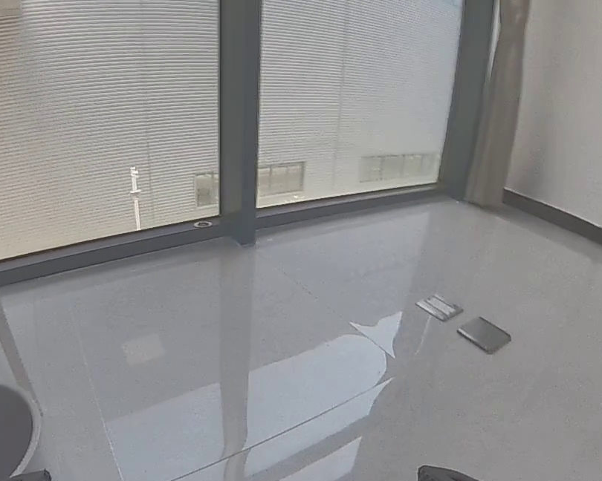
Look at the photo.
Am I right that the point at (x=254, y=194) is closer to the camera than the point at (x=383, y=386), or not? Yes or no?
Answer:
No
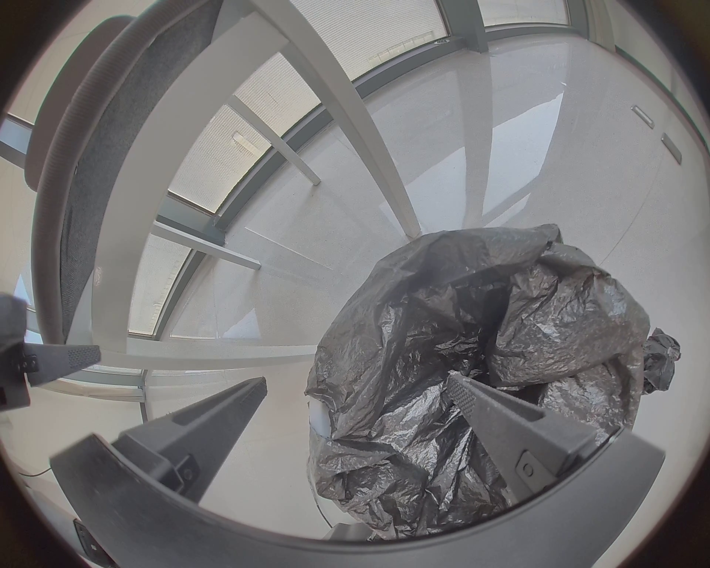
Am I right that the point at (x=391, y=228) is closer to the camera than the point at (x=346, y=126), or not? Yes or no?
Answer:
No
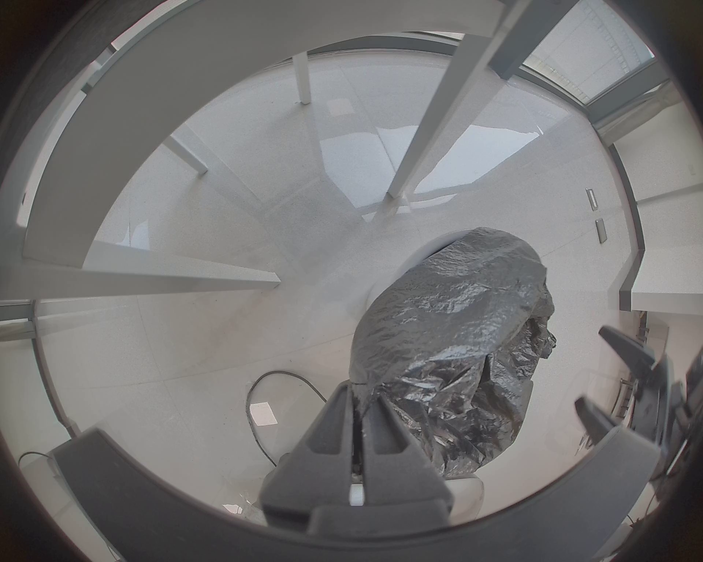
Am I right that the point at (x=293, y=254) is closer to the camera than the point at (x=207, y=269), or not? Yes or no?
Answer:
No
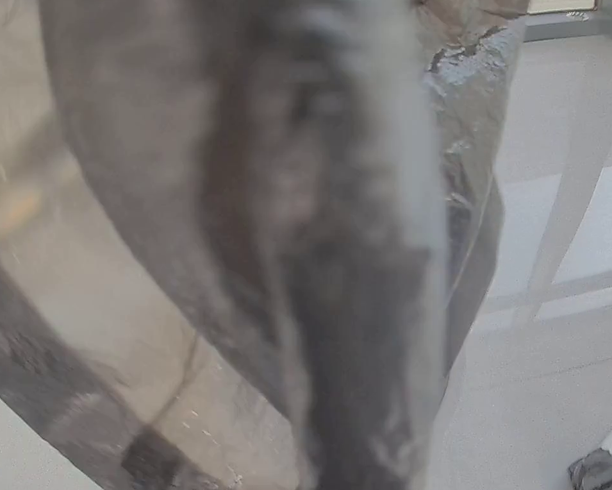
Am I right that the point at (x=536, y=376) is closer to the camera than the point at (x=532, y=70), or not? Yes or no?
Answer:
Yes
